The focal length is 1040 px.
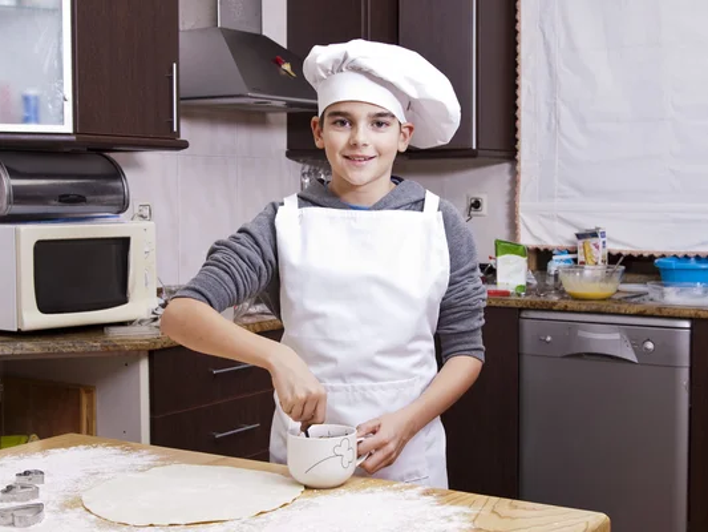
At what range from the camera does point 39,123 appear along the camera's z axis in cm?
286

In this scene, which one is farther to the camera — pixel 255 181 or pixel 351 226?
pixel 255 181

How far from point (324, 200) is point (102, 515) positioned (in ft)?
2.54

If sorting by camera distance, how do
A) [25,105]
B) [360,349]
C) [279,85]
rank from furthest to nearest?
[279,85] → [25,105] → [360,349]

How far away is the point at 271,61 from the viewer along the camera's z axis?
3504 millimetres

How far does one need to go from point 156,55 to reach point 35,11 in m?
0.37

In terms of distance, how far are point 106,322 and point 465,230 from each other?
4.40 ft

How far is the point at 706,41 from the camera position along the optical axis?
345 cm

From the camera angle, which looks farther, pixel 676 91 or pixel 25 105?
pixel 676 91

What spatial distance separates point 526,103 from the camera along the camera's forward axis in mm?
3858

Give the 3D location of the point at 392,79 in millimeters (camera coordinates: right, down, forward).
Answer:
(65, -313, 1745)

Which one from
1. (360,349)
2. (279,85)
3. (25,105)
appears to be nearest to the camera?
(360,349)

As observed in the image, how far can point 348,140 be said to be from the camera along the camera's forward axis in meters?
1.75

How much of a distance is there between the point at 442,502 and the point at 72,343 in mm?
1556

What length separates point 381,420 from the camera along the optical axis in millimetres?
1613

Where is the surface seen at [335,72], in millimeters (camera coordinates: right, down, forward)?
(-32, -332, 1790)

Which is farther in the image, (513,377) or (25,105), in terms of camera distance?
(513,377)

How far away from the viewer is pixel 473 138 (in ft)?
12.2

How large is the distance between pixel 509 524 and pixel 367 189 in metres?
0.78

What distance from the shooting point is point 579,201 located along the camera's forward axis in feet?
12.4

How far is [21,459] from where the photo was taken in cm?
153

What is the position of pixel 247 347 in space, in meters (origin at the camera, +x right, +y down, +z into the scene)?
(-0.15, 0.12, 1.49)

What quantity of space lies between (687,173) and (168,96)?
1.75 metres
